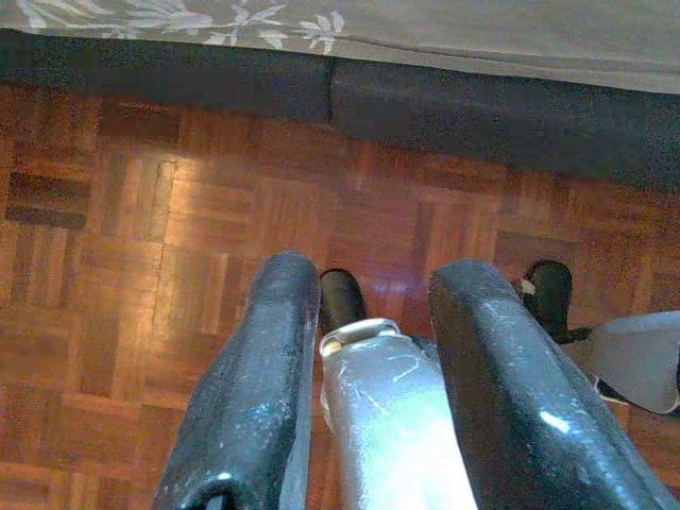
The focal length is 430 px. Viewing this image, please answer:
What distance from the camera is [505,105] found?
40.1cm

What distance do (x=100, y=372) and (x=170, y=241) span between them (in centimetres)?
23.9

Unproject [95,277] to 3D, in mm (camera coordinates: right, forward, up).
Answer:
(-391, 685, -36)

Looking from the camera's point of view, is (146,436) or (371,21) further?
(146,436)

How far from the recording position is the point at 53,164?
68.4cm

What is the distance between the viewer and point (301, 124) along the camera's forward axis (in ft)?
2.201

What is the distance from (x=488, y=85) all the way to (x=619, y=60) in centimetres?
10.7

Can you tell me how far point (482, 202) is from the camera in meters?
0.679

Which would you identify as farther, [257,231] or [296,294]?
[257,231]

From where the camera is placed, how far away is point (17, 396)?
0.691 metres

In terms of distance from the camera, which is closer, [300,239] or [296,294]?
[296,294]

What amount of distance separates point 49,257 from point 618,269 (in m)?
0.912

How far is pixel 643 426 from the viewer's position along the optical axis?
671 mm

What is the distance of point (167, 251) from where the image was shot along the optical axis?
0.682 meters

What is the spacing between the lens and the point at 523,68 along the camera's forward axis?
1.132 feet

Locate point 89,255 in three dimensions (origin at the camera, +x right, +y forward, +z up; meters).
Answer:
(-0.399, 0.684, 0.000)

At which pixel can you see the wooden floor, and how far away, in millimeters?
(128, 267), 684 millimeters

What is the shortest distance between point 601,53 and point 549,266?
431 mm
